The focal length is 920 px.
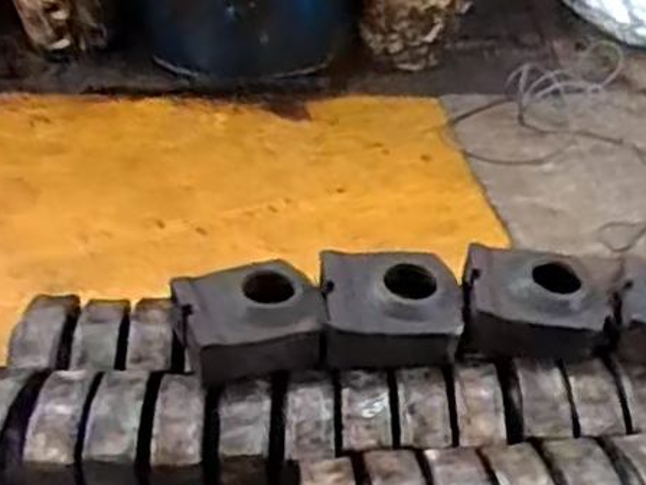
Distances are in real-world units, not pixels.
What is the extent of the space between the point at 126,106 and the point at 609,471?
1662 mm

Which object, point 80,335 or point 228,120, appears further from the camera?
point 228,120

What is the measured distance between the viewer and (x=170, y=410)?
3.869ft

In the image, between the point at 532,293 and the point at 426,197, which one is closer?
the point at 532,293

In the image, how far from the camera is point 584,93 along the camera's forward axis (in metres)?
2.479

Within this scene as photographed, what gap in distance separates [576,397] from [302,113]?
1.341 m

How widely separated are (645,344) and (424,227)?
758 millimetres

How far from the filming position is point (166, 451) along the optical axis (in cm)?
115.1

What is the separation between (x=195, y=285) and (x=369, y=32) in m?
1.491

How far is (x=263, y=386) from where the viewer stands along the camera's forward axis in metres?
1.229

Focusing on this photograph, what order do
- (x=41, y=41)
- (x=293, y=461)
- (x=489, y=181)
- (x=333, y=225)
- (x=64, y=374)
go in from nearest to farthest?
(x=293, y=461) → (x=64, y=374) → (x=333, y=225) → (x=489, y=181) → (x=41, y=41)

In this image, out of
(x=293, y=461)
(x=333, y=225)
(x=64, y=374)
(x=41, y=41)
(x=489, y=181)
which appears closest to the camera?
(x=293, y=461)

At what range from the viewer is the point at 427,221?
1.964 metres

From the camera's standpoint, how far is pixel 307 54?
2650 millimetres

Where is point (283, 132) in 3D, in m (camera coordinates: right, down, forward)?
(-0.100, -0.278, 2.327)

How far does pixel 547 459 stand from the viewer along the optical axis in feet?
3.711

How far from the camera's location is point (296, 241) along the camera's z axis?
1.981m

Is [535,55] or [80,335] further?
[535,55]

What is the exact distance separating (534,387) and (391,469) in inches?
9.62

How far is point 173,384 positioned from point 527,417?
0.465m

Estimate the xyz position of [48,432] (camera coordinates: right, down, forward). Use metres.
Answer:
(-0.349, 0.241, 1.186)

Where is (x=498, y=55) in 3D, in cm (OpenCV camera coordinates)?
(55.0, -58.7, 287.9)

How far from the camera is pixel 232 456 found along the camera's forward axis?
45.39 inches
